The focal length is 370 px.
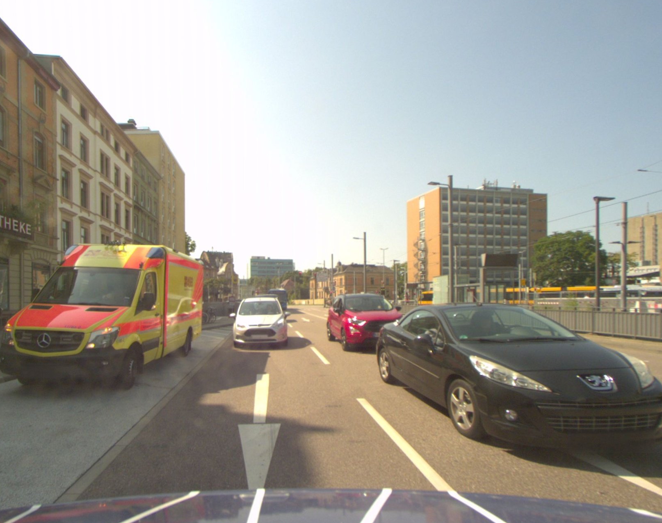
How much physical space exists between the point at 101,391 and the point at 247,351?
20.1 ft

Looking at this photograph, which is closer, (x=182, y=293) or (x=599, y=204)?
(x=182, y=293)

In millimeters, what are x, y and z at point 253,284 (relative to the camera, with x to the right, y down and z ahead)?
(-15064, 4490, 70295)

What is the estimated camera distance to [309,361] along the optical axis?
9361 millimetres

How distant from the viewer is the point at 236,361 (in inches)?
373

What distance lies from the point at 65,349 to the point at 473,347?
585 cm

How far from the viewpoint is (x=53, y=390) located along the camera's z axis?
4603 mm

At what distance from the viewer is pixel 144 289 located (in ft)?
22.7

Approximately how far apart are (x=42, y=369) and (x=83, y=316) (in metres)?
1.02

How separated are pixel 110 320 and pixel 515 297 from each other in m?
76.1

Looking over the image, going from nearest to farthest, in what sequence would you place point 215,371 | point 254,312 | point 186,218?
point 215,371
point 254,312
point 186,218

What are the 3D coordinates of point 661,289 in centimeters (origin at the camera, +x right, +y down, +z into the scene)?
(4158, 409, 5690)

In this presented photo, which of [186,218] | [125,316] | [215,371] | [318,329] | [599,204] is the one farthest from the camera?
[186,218]

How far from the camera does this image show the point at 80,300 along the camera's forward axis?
6.87m

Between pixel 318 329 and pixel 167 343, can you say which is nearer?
pixel 167 343

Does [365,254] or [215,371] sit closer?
[215,371]

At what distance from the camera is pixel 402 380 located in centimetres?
567

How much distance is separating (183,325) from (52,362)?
4.05 m

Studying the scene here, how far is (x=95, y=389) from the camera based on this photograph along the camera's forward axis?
4.78m

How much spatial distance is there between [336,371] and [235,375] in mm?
2286

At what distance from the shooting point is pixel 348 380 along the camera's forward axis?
7.31 m

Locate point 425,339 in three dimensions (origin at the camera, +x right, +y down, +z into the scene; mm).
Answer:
(1293, 1124, 5560)

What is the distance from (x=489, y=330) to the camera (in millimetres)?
5643
